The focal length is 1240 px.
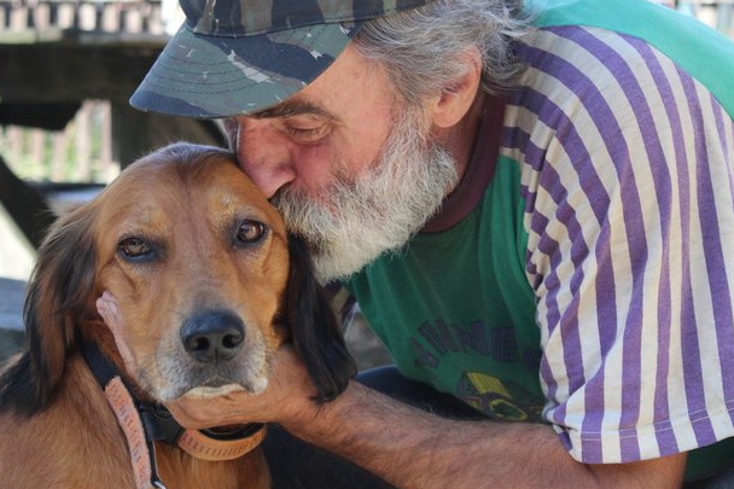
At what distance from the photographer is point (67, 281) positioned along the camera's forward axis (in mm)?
2509

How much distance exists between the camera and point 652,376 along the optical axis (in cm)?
210

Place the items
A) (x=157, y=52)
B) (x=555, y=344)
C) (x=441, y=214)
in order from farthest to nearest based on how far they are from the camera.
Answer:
(x=157, y=52)
(x=441, y=214)
(x=555, y=344)

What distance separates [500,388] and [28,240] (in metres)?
2.99

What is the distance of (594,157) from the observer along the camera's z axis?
2.18m

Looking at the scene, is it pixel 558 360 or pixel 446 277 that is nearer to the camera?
pixel 558 360

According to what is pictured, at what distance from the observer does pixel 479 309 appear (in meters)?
2.66

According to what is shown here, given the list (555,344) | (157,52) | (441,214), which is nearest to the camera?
(555,344)

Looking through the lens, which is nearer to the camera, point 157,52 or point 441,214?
point 441,214

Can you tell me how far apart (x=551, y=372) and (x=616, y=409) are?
0.56 ft

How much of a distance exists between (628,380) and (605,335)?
0.09 metres

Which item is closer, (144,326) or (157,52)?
(144,326)

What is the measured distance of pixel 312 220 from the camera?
2.53 m

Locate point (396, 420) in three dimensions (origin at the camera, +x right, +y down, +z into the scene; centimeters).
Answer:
(6, 34, 238)

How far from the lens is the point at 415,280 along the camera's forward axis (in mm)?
2773

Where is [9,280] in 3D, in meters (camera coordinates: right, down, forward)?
(-1.22, 0.12, 4.14)

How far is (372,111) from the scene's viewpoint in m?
2.40

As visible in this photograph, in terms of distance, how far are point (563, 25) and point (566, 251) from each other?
486 millimetres

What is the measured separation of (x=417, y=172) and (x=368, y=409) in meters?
0.48

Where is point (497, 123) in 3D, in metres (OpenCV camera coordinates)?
(0.26, -0.24, 2.47)

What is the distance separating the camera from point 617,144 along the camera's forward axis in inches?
84.9

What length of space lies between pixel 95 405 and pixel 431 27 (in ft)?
3.26

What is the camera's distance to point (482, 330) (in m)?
2.67
